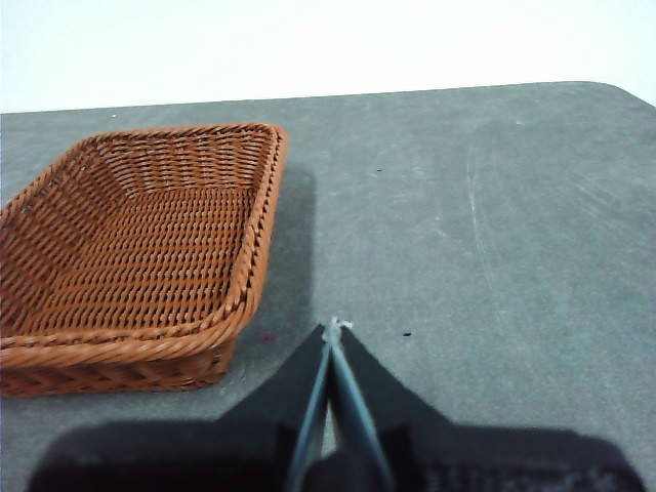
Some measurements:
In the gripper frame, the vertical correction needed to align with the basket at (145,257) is 7 centimetres down.
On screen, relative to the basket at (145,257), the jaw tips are lower.
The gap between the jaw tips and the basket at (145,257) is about 27 centimetres.
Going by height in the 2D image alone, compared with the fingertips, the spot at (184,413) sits lower.
